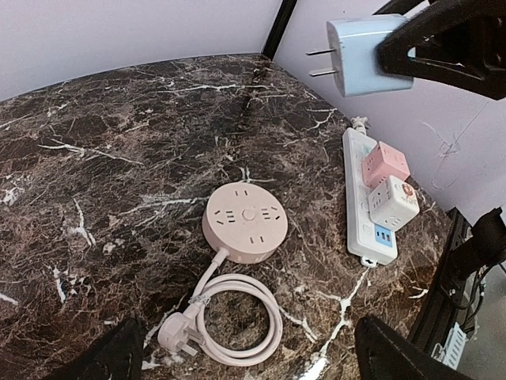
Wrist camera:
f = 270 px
Prompt: moving the white power strip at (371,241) right: does that increase its distance from the gripper?
Response: Yes

Prompt: Based on the image, should the gripper go right or left to steer clear of the white plug at (392,201)?
Response: Left

Prompt: Destination is the light blue plug at (356,37). Moving the white power strip there: closer to the camera or farther from the camera?
Response: Closer

Prompt: What's the vertical direction in the image for the gripper to retreat from the light blue plug at (356,37)?
Response: Down

Prompt: With respect to the camera, is the white plug at (392,201) moved farther or closer when it's brought to the light blue plug at (356,37)?
Response: Closer

Prompt: Keeping the gripper fixed, which way in the image must the light blue plug at (356,37) be moved to line up with it: left or right?
Response: Left

Prompt: Toward the light blue plug at (356,37) in the image: is the white plug at (392,201) moved up or down?
Response: Up

